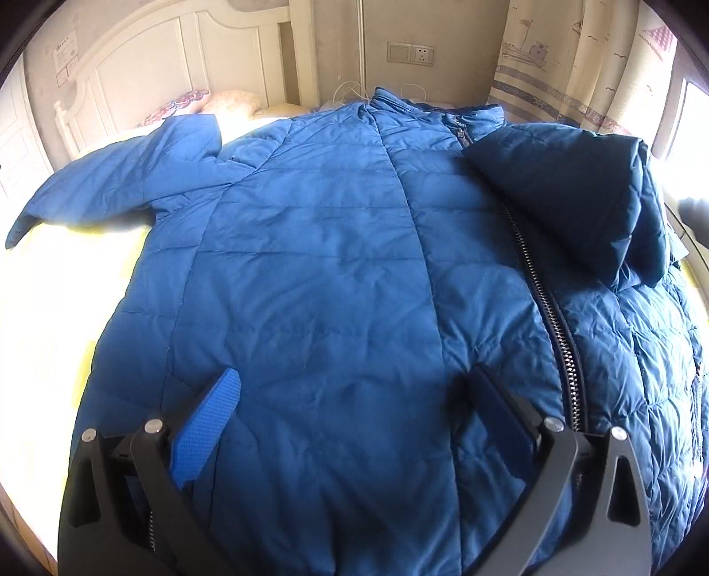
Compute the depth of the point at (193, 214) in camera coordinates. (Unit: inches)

Roughly 6.7 in.

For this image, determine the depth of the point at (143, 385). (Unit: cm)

Roughly 10.0 cm.

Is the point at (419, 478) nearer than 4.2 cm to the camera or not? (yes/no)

No.

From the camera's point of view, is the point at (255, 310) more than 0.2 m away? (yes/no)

No.

